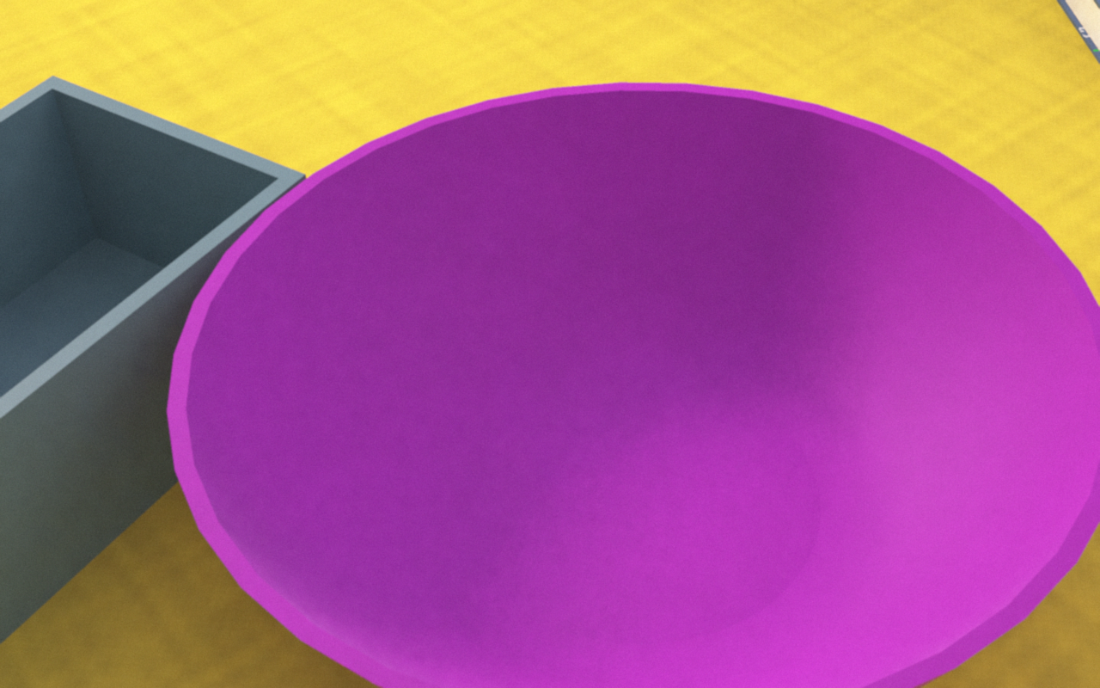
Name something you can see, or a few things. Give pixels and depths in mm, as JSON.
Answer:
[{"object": "bowl", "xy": [643, 400], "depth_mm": 301}]

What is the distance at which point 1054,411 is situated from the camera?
0.256m

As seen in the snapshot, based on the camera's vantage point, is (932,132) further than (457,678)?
Yes

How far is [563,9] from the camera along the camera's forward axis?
418 millimetres

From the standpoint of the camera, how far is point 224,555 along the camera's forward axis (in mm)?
225

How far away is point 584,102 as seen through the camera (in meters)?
0.312

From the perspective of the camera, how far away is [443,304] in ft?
1.006

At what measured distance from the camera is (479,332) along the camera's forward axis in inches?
12.13

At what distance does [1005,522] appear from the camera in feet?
0.819

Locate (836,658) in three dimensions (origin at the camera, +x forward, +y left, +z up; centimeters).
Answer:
(24.5, -4.5, -5.0)

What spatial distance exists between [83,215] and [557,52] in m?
0.130

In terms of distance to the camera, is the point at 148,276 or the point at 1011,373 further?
the point at 148,276

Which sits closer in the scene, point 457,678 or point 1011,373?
point 457,678

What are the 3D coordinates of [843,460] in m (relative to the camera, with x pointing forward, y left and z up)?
(0.287, -0.054, -0.021)

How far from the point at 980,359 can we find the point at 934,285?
0.75 inches

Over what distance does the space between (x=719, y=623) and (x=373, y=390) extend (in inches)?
3.11

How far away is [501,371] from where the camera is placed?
1.008 ft
